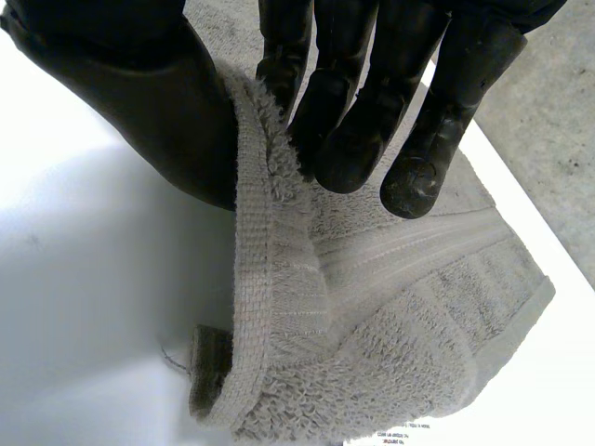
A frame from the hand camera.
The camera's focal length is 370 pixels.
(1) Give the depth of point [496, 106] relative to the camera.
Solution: 611 mm.
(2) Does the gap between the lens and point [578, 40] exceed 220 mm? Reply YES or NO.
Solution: YES
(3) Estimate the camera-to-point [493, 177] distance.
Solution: Close to 519 mm.
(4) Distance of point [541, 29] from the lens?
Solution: It's 558 mm away.
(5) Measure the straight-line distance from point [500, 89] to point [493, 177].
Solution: Just about 188 mm.
